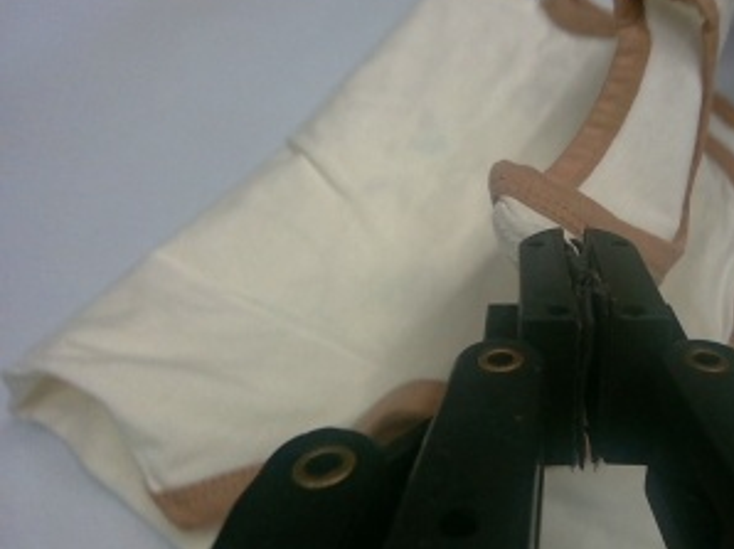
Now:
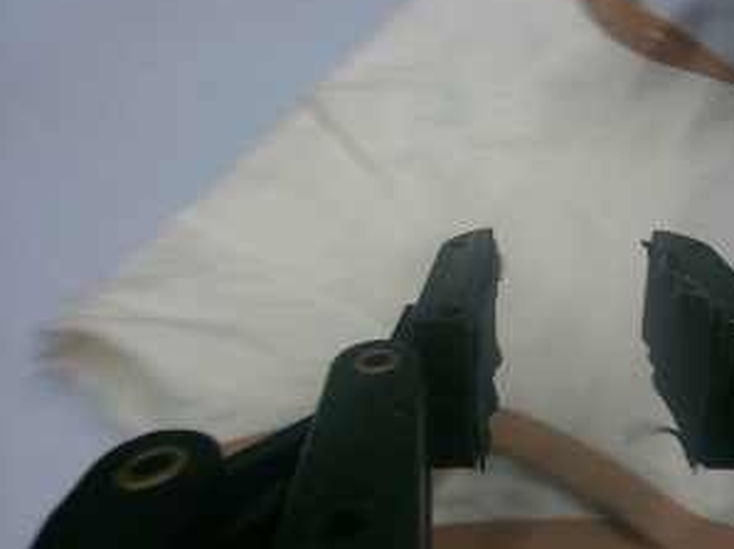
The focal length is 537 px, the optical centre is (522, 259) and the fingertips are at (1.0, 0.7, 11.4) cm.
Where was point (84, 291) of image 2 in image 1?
[54, 332]
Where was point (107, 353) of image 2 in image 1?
[77, 397]
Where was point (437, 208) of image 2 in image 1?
[410, 234]
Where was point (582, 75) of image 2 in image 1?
[552, 94]
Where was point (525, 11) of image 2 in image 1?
[497, 28]
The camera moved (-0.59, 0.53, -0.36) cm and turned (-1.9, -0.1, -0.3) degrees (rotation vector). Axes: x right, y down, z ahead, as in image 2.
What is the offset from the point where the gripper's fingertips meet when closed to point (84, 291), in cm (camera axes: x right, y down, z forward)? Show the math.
In image 1: (54, 332)
Lens distortion: small
Corrected for the turn = (54, 332) rotated by (1.9, 0.1, 0.3) degrees = (57, 311)
Shift in x = 57 - 84 = -27 px
Pixels from centre = 57 - 522 = -465 px
Depth = (focal length × move right - pixels from centre × move ahead) / shift = (537 × (-0.59) - (-465) × (-0.36)) / (-27) = (-316.83 - 167.4) / (-27) = -484.23 / (-27) = 17.9 cm
Right of the camera ≈ -14.8 cm
Down from the camera ≈ 1.1 cm
From the fingertips = (right, down, depth) - fingertips = (-14.8, 1.1, 17.9) - (1.0, 0.7, 11.4) = (-15.8, 0.4, 6.5) cm
Between the fingers? no
